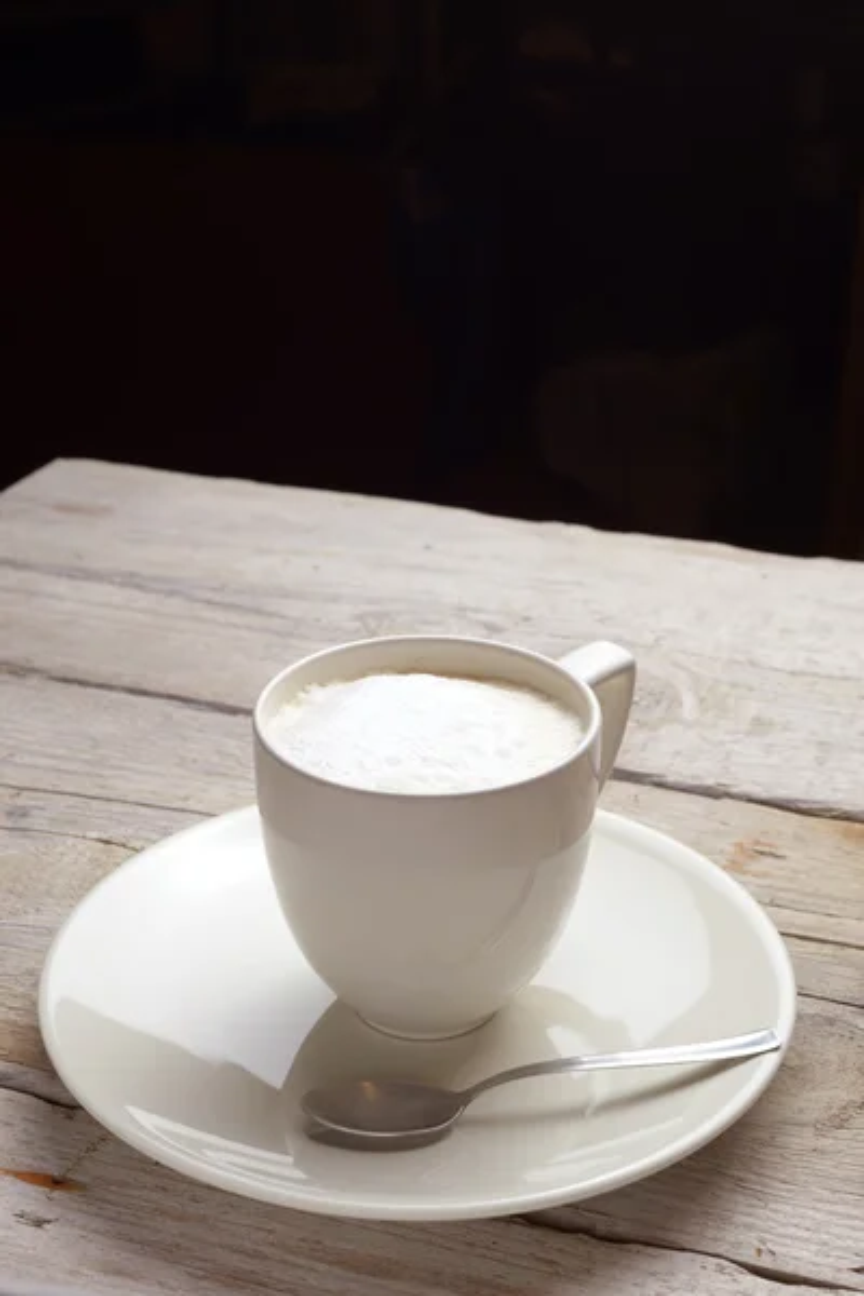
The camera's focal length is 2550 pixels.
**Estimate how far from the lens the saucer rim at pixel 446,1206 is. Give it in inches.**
19.4 in.

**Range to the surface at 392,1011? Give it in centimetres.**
54.9 cm.

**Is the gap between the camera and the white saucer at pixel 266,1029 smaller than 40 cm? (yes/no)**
No.

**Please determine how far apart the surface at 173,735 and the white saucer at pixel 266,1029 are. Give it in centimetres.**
16.9 cm.

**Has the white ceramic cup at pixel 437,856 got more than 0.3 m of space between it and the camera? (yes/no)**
Yes.

